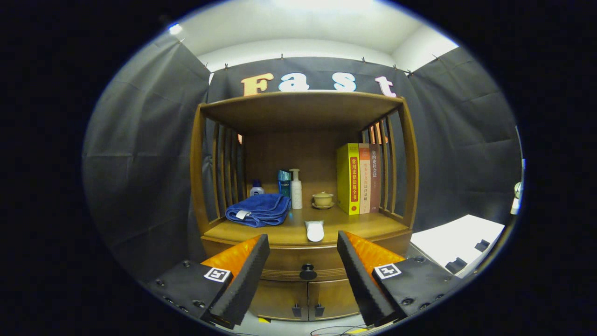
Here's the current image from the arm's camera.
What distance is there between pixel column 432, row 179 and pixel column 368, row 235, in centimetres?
119.1
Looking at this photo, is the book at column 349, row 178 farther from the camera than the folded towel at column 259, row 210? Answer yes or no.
Yes.
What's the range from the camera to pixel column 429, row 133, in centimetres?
100.1
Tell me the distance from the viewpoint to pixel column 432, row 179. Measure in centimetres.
99.2
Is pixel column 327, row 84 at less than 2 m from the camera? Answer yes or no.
Yes.
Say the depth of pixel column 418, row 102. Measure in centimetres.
104.6
